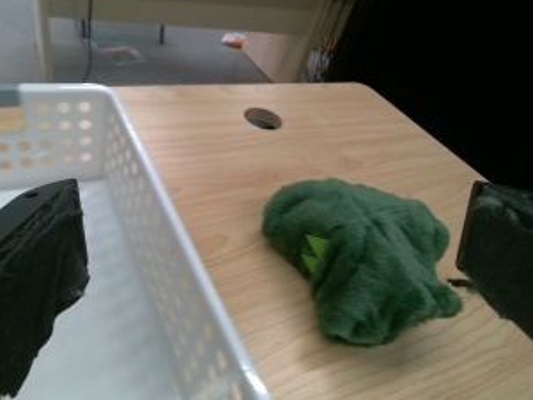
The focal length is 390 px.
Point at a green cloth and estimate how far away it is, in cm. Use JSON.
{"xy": [360, 236], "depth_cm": 26.4}
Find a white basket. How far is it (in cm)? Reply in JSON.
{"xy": [144, 342], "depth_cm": 23.7}
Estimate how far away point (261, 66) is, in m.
2.32
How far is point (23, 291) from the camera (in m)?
0.07
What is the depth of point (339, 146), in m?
0.48
